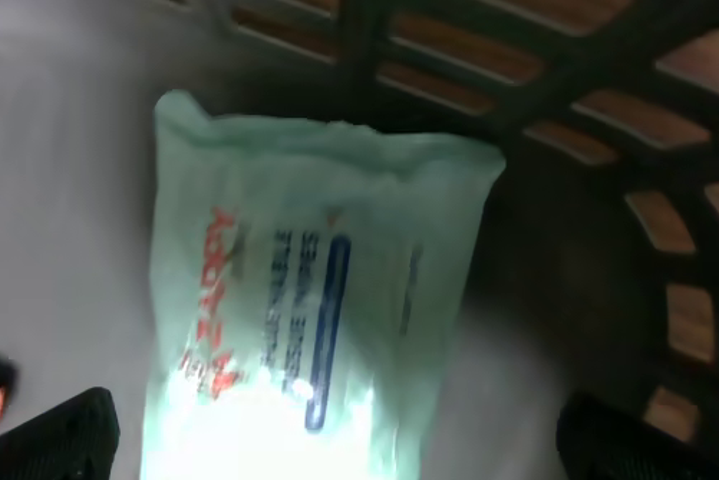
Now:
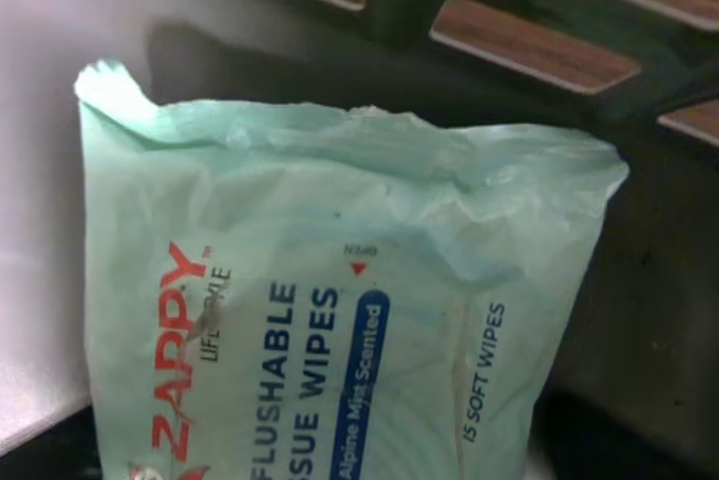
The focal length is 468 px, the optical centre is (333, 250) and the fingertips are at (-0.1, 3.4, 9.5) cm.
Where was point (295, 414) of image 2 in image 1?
[290, 317]
